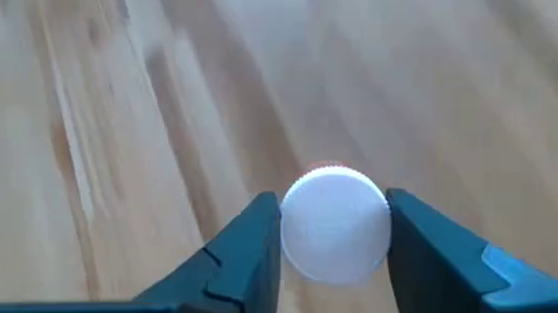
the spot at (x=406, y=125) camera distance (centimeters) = 29.5
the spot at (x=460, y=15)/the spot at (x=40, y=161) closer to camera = spot at (x=460, y=15)
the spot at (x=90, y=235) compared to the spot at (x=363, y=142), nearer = spot at (x=363, y=142)
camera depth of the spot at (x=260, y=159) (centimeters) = 32.1
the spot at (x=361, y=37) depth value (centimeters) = 32.0
